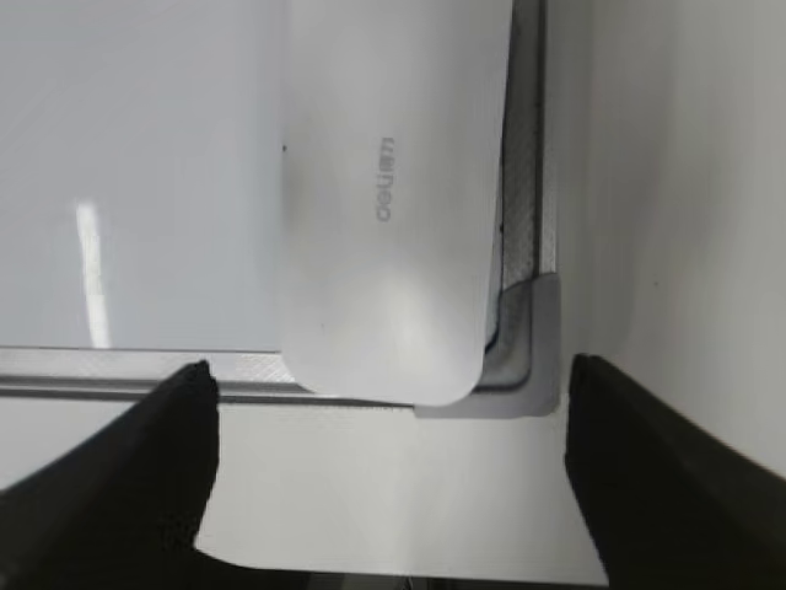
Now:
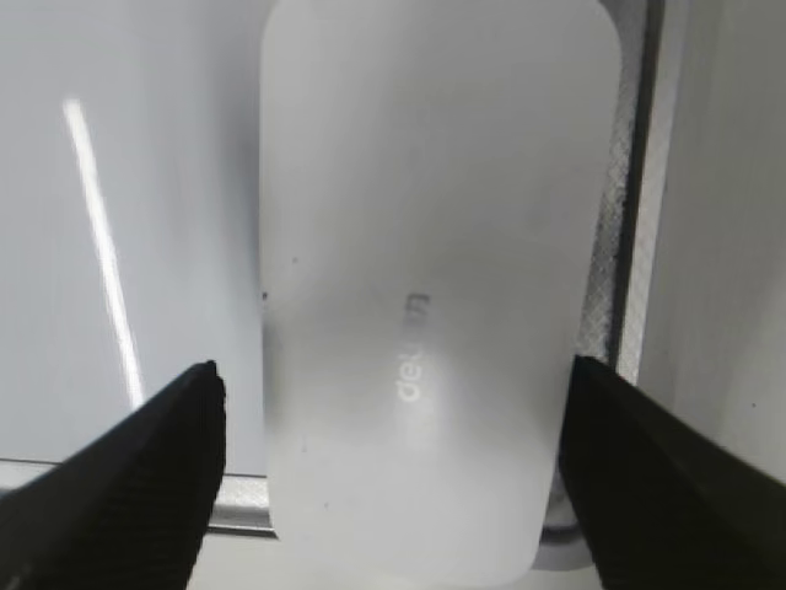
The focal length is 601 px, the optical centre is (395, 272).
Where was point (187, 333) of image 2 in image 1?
[209, 252]
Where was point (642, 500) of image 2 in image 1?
on the gripper
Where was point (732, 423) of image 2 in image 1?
[643, 307]
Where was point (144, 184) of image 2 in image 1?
[185, 129]
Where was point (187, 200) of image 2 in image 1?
[217, 140]
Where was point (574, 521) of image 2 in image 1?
[522, 390]
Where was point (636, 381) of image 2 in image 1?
[565, 274]
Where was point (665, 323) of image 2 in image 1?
[583, 225]
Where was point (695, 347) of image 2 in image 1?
[607, 243]
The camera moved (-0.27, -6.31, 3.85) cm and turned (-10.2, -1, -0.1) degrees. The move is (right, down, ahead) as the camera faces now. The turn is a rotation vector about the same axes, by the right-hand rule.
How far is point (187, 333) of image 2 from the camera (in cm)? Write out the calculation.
Same point in image 1: (209, 252)
Lens distortion: small
Without the rotation = (209, 252) rotated by (10.2, 1, 0.1) degrees = (217, 143)
Disparity in y = 143 - 333 = -190 px
Pixels from centre = 143 - 272 = -129 px
Depth = (focal length × move down - pixels from centre × move ahead) / disparity = (601 × (-6.31) - (-129) × 3.85) / (-190) = (-3792.31 - (-496.65)) / (-190) = -3295.66 / (-190) = 17.3 cm
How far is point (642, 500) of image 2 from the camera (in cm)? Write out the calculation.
Same point in image 1: it moves with the camera, so can't triangulate
Estimated depth ≈ 8.6 cm
